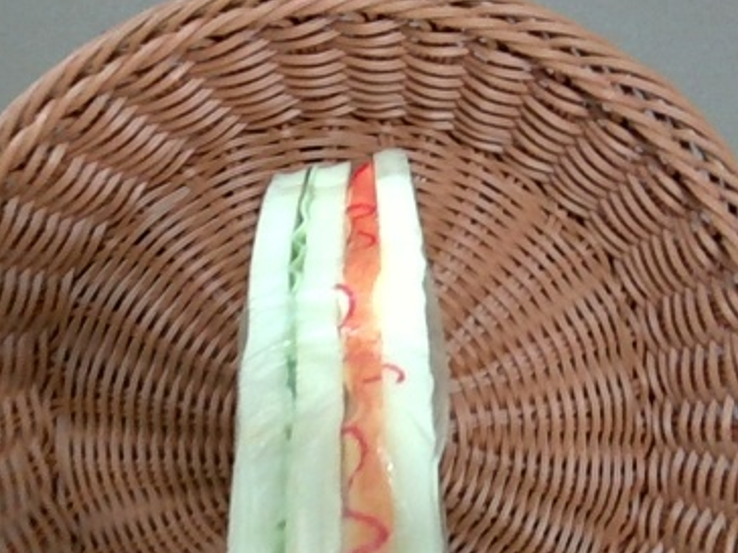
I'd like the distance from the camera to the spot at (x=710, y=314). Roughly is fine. 25 centimetres
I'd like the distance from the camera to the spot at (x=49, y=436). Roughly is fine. 28 centimetres
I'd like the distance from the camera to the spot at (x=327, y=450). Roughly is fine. 18 centimetres
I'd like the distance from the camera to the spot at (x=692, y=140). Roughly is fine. 23 centimetres
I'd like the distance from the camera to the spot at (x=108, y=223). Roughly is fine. 27 centimetres
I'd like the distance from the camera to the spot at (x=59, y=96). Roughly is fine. 23 centimetres
